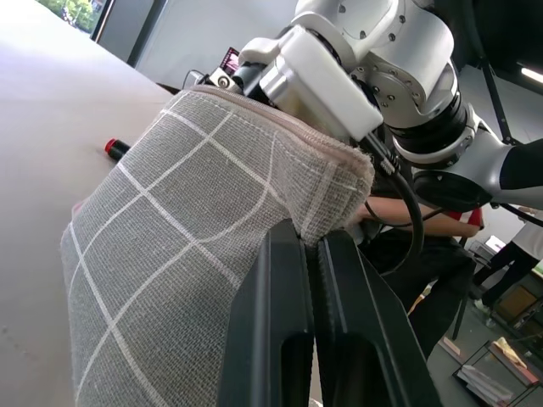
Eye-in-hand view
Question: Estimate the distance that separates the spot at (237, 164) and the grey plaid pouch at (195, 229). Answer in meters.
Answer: About 0.027 meters.

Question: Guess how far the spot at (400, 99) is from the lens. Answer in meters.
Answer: That's 0.215 meters.

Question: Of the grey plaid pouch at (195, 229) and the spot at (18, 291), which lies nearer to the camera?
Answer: The grey plaid pouch at (195, 229).

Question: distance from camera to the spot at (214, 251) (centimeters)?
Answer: Roughly 10.5 centimeters from the viewpoint.

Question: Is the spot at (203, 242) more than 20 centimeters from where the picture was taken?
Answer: no

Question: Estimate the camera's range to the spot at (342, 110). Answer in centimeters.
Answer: Approximately 12.5 centimeters.

